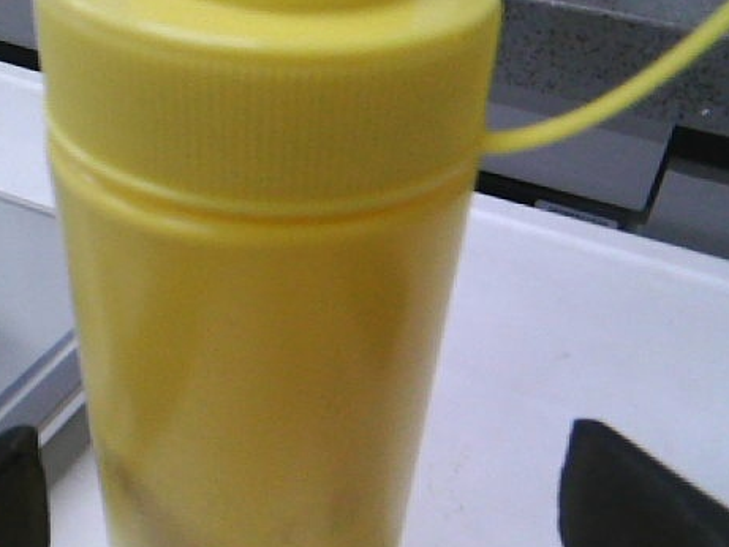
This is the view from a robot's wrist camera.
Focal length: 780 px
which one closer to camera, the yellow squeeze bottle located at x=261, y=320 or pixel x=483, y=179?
the yellow squeeze bottle located at x=261, y=320
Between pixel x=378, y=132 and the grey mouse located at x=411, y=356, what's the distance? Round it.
grey mouse not found
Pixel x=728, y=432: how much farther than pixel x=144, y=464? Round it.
about 16 cm
